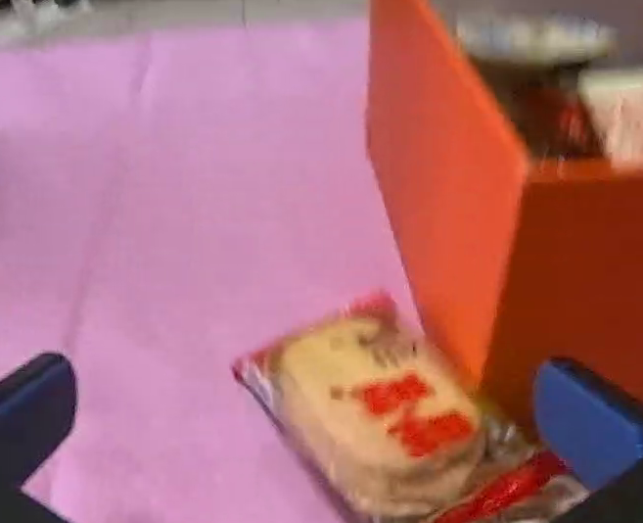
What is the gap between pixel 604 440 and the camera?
0.11 m

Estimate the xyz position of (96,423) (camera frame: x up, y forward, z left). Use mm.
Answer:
(-52, 219, 70)

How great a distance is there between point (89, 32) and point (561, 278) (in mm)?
1322

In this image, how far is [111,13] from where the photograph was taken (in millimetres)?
1365

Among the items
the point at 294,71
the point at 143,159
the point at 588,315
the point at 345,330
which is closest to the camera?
the point at 588,315

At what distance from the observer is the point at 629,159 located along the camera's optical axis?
20.2cm

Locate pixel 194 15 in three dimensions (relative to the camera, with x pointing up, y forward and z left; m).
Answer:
(0.479, 1.357, 0.250)

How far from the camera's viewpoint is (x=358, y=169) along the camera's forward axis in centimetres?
31.6

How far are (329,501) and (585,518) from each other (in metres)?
0.14

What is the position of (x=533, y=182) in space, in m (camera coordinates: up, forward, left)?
(0.015, 0.142, -0.043)

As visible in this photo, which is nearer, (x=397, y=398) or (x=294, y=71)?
(x=397, y=398)

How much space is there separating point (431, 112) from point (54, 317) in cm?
15.0

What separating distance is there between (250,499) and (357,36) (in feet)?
0.96

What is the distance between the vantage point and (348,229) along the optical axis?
0.943 feet

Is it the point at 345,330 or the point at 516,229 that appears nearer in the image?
the point at 516,229

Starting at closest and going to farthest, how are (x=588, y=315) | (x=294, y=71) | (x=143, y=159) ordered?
(x=588, y=315)
(x=143, y=159)
(x=294, y=71)

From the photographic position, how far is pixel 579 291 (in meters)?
0.17

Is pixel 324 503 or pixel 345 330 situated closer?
pixel 324 503

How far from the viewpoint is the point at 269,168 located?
0.32m

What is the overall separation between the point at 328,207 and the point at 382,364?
112mm

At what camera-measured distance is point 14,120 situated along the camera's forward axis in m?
0.35

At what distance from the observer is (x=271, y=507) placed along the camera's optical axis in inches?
7.85

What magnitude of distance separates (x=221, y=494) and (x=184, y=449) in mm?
19
